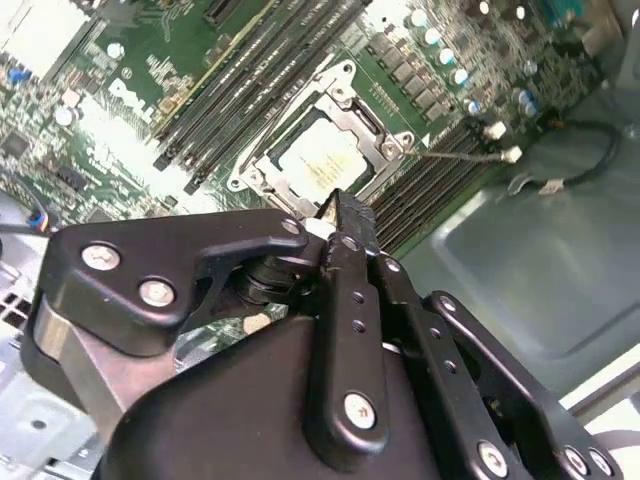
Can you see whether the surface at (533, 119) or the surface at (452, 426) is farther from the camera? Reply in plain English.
That would be the surface at (533, 119).
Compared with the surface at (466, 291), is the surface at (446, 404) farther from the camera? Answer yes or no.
no
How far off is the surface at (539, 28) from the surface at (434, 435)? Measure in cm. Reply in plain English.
That's roughly 25.0 cm.
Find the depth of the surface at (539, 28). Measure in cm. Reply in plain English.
About 23.1 cm from the camera.
